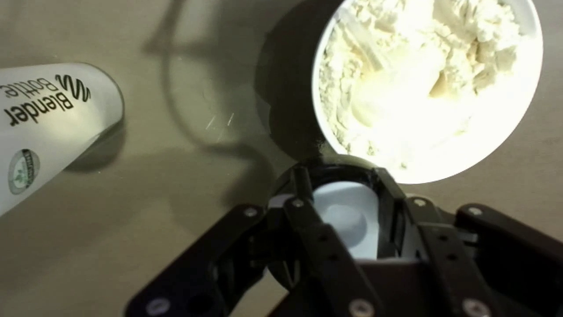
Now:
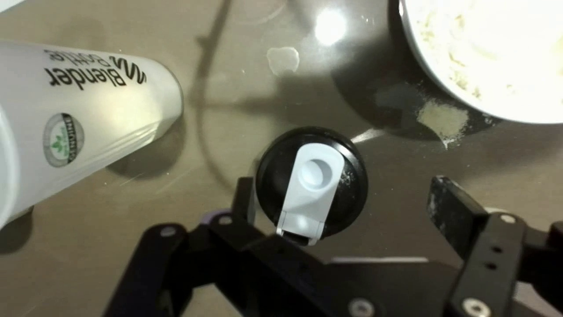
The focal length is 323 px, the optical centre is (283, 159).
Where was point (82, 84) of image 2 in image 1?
[36, 117]
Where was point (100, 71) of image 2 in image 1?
[50, 98]
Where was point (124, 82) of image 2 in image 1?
[71, 105]
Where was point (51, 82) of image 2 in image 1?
[11, 123]
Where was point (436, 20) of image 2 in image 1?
[332, 90]
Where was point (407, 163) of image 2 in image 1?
hidden
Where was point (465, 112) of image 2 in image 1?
hidden
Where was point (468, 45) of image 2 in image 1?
[352, 110]
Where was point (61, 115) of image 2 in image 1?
[22, 151]
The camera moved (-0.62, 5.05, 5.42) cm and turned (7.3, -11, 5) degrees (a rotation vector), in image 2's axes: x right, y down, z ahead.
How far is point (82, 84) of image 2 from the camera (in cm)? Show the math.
Match in image 1: (36, 117)
Lens distortion: small
Without the rotation = (36, 117) rotated by (-7.3, 11, -5) degrees = (123, 177)
Disparity in y = 177 - 84 = 93 px
Pixels from centre = 177 - 159 = 18 px
Depth = (focal length · move down - pixels from centre · move ahead) / disparity = (323 · 5.05 - 18 · 5.42) / 93 = (1631.15 - 97.56) / 93 = 1533.59 / 93 = 16.5 cm
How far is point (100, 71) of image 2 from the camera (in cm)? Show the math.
Match in image 1: (50, 98)
Lens distortion: small
Without the rotation = (50, 98) rotated by (-7.3, 11, -5) degrees = (134, 160)
Disparity in y = 160 - 71 = 89 px
Pixels from centre = 160 - 159 = 1 px
Depth = (focal length · move down - pixels from centre · move ahead) / disparity = (323 · 5.05 - 1 · 5.42) / 89 = (1631.15 - 5.42) / 89 = 1625.73 / 89 = 18.3 cm
